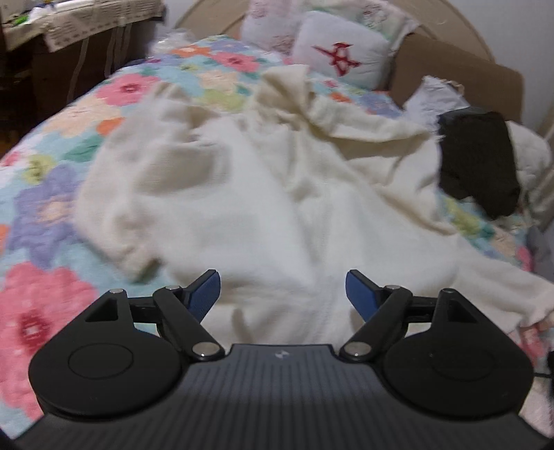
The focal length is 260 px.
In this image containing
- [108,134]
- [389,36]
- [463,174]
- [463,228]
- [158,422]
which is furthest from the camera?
[389,36]

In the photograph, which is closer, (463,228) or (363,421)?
(363,421)

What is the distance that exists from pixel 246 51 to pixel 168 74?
0.37m

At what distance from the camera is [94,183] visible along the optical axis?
0.837ft

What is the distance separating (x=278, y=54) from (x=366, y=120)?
2.075 ft

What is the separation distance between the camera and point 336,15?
73.3 centimetres

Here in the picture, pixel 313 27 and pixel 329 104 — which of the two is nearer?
pixel 329 104

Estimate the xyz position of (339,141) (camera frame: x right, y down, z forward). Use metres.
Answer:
(0.099, -0.124, 0.414)

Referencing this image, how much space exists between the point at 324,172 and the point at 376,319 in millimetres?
352

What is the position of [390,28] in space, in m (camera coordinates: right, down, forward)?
(0.416, -0.704, 0.721)

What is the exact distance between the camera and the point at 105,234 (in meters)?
0.23

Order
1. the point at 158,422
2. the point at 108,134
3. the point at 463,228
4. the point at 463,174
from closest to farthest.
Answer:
the point at 158,422 → the point at 108,134 → the point at 463,228 → the point at 463,174

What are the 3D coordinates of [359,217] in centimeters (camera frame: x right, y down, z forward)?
(11.5, 0.2, 36.5)

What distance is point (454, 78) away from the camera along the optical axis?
28.04 inches

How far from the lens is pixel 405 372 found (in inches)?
1.92

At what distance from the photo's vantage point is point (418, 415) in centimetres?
3.6

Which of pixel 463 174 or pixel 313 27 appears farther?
pixel 313 27

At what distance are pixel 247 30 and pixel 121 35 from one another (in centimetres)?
63.8

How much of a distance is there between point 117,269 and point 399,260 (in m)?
0.35

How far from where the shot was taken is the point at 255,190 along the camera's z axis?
30.6 centimetres

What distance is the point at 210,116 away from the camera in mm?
398

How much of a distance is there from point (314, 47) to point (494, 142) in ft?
2.25

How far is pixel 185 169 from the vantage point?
0.26m
